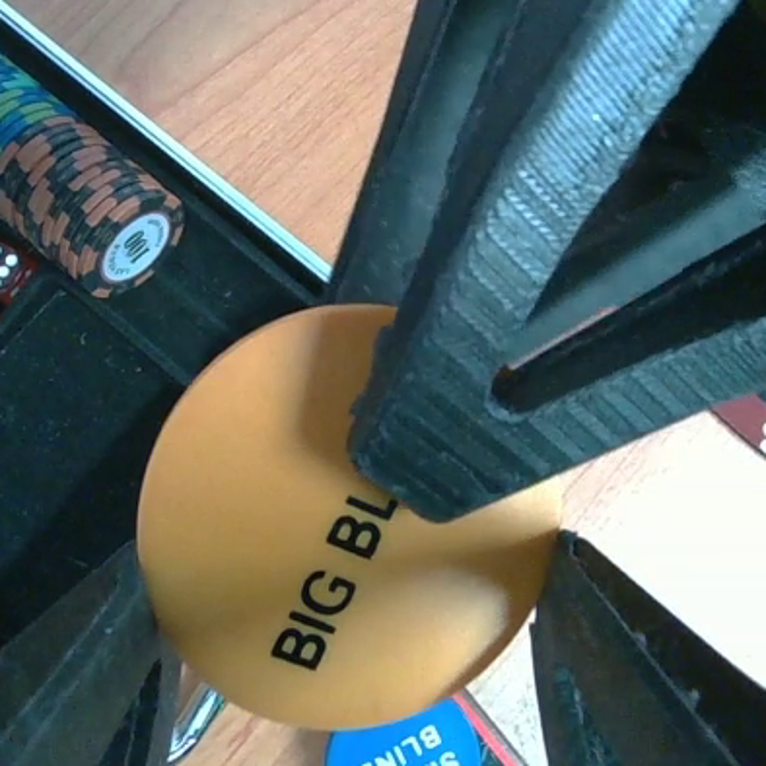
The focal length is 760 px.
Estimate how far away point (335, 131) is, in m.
0.278
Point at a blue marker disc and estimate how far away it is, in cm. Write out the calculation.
Location: (432, 743)
Opposite edges: (331, 736), (475, 736)
Size in the image = 475 - 331 = 144 px
True size: about 4.4 cm
Distance = focal length * true size / size in the image = 760 * 4.4 / 144 = 23.2 cm
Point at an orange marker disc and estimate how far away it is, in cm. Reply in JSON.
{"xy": [333, 609], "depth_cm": 8.4}
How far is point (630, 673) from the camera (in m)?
0.066
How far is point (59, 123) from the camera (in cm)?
22.6
